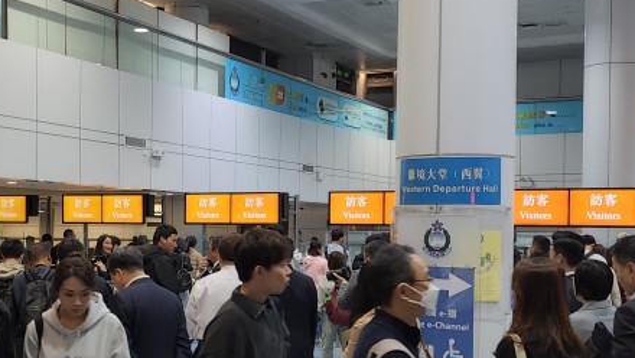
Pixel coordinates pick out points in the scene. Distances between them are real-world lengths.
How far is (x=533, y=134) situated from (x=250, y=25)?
8490 millimetres

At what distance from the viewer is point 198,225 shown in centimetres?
1767

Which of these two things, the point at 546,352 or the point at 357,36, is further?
the point at 357,36

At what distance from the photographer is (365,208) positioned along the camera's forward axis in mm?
15700

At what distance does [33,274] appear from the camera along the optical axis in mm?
7194

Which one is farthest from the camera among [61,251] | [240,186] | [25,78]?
[240,186]

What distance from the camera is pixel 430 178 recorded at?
7256mm

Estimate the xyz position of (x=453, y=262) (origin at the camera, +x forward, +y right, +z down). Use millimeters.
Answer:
(6986, 997, 626)

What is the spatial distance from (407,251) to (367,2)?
55.5 feet

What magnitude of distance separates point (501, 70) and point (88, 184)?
891 cm

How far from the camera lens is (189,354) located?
4.97m

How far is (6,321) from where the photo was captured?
3.87m

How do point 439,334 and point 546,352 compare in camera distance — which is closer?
point 546,352

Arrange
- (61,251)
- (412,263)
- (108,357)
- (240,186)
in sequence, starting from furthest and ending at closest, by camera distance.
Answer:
(240,186)
(61,251)
(108,357)
(412,263)

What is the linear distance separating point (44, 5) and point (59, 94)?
1.38 m

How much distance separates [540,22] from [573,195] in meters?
9.69

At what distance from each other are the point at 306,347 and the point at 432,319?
1149mm

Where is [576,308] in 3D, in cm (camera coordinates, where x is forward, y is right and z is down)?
(673, 181, 92)

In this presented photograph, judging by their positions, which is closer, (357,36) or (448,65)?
(448,65)

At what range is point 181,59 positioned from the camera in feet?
56.2

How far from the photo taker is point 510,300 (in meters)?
7.36

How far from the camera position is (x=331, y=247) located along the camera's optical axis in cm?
1407

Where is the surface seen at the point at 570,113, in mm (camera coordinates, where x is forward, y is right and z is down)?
(24926, 6446, -1656)
